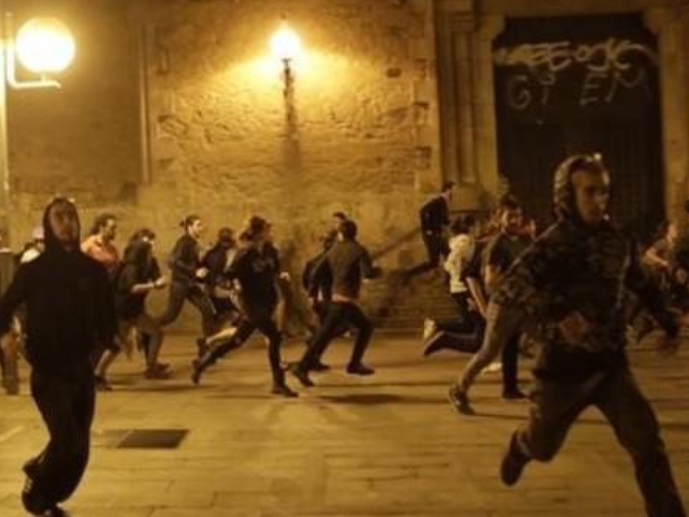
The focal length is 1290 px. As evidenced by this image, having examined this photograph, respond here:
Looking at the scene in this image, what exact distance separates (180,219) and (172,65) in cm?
228

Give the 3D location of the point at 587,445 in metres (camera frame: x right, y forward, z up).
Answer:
(1.64, 9.04, -1.28)

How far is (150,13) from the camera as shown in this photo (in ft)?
61.6

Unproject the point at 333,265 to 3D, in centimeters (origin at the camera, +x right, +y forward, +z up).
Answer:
(-11, 1230, -7)

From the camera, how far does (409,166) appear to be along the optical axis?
62.1 ft

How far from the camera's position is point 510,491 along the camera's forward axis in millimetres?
7509

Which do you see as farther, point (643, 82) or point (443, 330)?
point (643, 82)

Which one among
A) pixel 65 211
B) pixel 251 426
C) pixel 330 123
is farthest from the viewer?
pixel 330 123

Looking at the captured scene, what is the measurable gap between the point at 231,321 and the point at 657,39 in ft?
28.8

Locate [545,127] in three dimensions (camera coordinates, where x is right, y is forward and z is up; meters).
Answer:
(3.06, 20.22, 2.01)

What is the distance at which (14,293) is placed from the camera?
6.72 meters

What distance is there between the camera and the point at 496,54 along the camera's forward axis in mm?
19943

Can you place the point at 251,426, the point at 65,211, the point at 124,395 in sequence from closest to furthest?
the point at 65,211, the point at 251,426, the point at 124,395

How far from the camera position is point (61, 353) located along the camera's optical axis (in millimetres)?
6678

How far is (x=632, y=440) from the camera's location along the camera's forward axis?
5539mm

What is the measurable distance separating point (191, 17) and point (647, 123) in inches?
282

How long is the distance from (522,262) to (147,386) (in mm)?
7841

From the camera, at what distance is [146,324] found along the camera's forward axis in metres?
13.5

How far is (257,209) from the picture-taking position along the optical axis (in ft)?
62.2

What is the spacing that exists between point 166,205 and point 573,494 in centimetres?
1224

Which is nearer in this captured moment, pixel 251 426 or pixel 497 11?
pixel 251 426

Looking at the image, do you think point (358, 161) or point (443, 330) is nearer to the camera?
point (443, 330)

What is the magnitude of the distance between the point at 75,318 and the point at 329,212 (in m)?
12.3
